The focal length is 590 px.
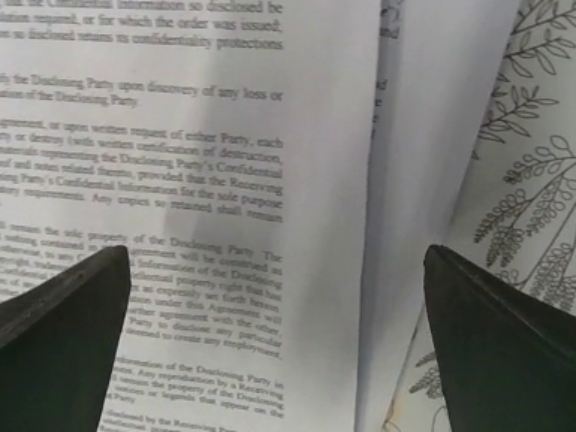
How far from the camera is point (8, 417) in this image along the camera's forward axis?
0.280 ft

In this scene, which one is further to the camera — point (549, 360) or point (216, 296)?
point (216, 296)

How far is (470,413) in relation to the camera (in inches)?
4.56

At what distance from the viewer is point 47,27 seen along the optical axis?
15.3 cm

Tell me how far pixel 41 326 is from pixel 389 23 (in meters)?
0.098

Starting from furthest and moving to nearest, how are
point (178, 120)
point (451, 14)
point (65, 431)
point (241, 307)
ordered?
point (241, 307), point (178, 120), point (451, 14), point (65, 431)

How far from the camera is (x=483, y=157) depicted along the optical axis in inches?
5.77

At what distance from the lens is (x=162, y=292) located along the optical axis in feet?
0.603

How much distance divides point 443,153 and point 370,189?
0.82 inches

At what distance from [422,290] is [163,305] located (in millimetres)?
80

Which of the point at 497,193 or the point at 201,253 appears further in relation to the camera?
the point at 201,253

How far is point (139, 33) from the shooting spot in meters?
0.148

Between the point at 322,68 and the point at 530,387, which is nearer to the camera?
the point at 530,387

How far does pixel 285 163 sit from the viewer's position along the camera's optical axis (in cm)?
15.6

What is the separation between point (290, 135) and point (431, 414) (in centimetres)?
9.8

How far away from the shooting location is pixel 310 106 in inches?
5.83

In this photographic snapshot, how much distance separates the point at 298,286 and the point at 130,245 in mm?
52

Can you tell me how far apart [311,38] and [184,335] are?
4.03 inches

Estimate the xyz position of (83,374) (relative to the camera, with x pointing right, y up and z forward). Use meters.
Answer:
(-0.040, -0.031, 0.116)

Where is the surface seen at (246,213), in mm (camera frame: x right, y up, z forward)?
(-12, 1, 165)

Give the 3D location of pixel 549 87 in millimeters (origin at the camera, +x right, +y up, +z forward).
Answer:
(61, 30, 136)

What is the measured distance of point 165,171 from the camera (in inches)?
6.49

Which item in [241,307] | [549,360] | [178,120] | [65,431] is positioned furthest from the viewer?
[241,307]
